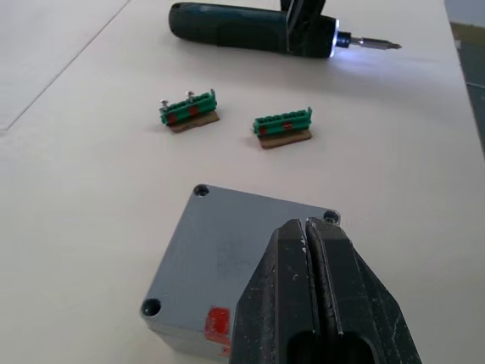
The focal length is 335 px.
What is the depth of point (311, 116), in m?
0.264
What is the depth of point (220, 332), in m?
0.117
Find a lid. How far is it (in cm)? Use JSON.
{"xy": [246, 255], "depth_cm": 13.5}
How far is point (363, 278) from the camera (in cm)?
6.6
